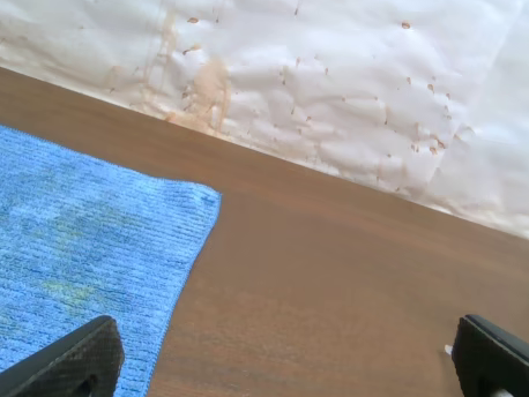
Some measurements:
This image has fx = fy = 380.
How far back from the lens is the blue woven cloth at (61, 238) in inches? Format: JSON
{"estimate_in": 12.6}

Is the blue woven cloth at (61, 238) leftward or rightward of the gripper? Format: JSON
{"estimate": "left"}

